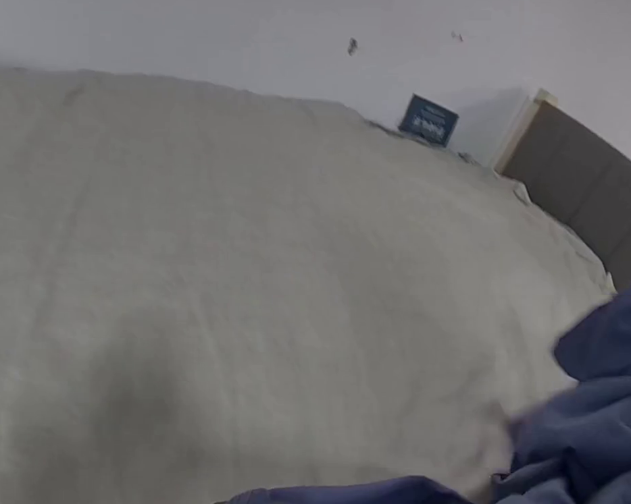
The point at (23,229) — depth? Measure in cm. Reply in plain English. 26.6 cm or so.
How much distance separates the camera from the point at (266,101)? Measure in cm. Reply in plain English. Close to 81.0 cm.
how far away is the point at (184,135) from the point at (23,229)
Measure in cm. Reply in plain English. Somewhere around 29.4 cm.
